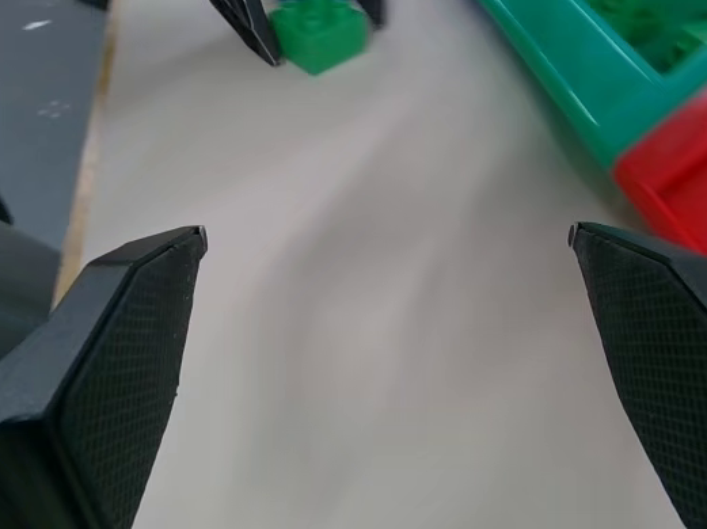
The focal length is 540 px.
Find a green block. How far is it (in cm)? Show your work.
Location: (320, 30)
Opposite edges: (281, 45), (364, 15)
Apparent size = √((364 − 281)² + (45 − 15)²) = 88 px
Physical size ≈ 4.0 cm
Depth = focal length × physical size ÷ apparent size = 540 × 4.0 ÷ 88 = 24.5 cm
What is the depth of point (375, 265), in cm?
17.3
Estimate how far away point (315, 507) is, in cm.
12.4
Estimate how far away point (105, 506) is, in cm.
6.2
